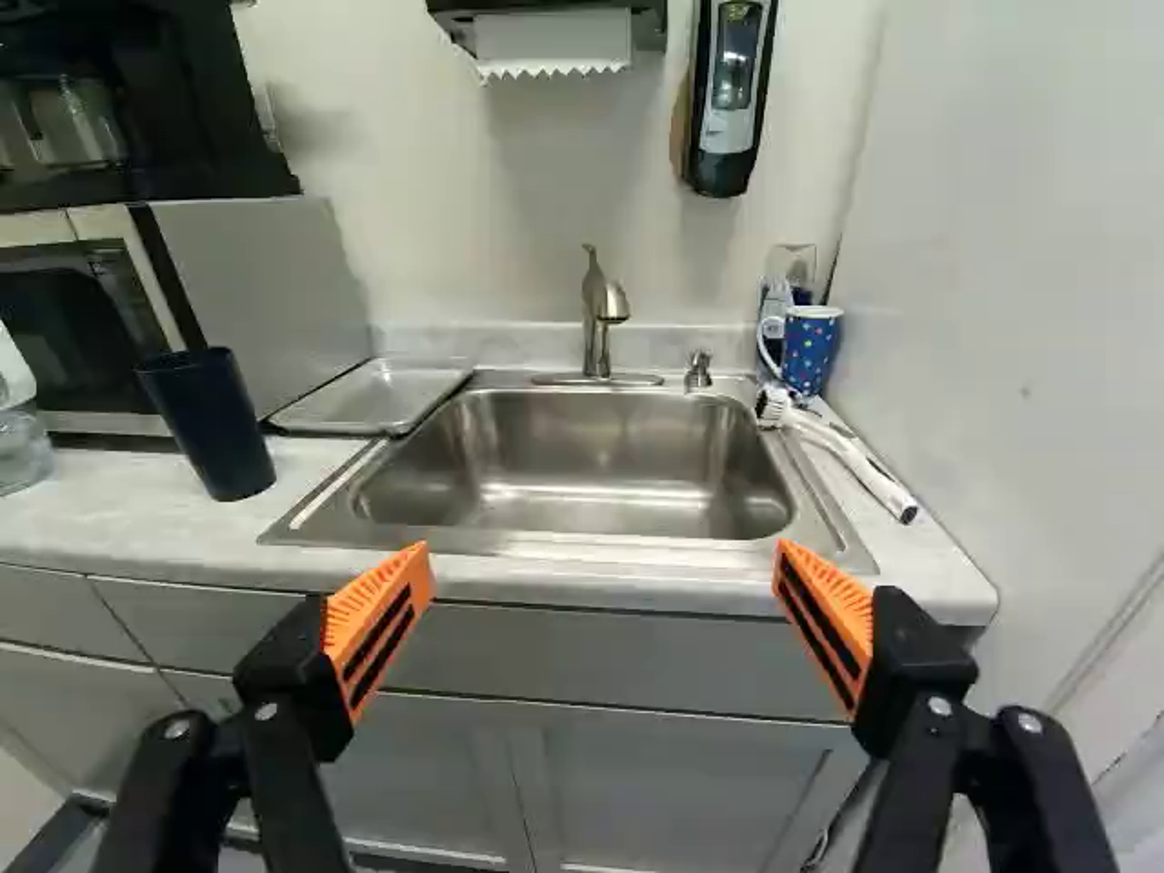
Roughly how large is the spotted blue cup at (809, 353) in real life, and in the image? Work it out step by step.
True size ≈ 14.5 cm
Edge pixels: (806, 395), (814, 306)
Size in pixels = √((814 − 806)² + (395 − 306)²) = 89 px
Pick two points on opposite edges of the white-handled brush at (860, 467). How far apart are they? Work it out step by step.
True size ≈ 25.8 cm
Edge pixels: (759, 398), (918, 507)
Size in pixels = √((918 − 759)² + (507 − 398)²) = 193 px
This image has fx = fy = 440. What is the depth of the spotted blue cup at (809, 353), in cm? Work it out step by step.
Depth = focal length × true size ÷ size in pixels = 440 × 14.5 ÷ 89 = 71.7 cm
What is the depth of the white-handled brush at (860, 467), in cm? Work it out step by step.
Depth = focal length × true size ÷ size in pixels = 440 × 25.8 ÷ 193 = 58.8 cm
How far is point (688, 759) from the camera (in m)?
0.541
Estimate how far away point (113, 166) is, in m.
0.502
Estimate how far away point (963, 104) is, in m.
0.439
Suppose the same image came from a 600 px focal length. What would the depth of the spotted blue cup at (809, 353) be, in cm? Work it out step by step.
Depth = focal length × true size ÷ size in pixels = 600 × 14.5 ÷ 89 = 97.8 cm
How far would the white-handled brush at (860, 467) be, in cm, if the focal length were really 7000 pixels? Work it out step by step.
Depth = focal length × true size ÷ size in pixels = 7000 × 25.8 ÷ 193 = 935.8 cm
